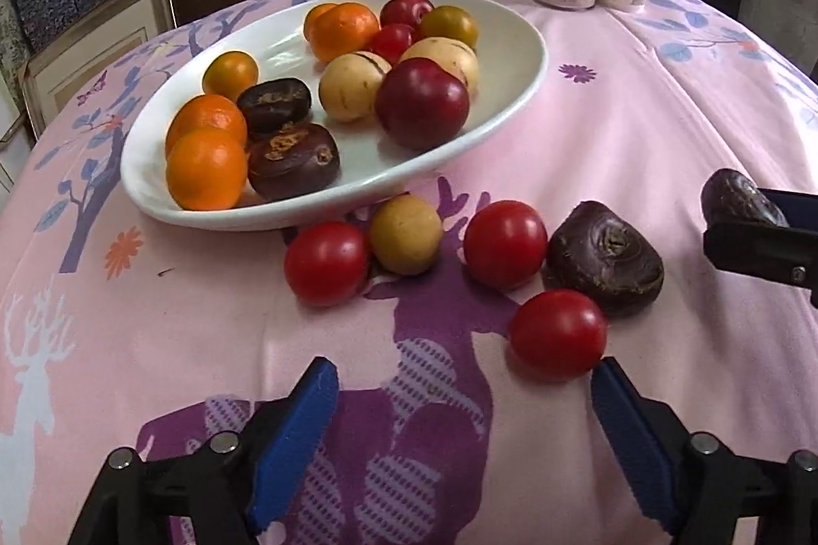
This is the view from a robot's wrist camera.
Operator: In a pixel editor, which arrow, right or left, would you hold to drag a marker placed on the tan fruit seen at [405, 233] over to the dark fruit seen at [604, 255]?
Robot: right
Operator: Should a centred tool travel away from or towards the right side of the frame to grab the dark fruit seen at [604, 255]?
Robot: towards
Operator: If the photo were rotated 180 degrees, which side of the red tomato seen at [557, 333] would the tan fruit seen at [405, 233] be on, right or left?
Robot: right
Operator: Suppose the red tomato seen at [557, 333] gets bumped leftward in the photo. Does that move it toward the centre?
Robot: yes
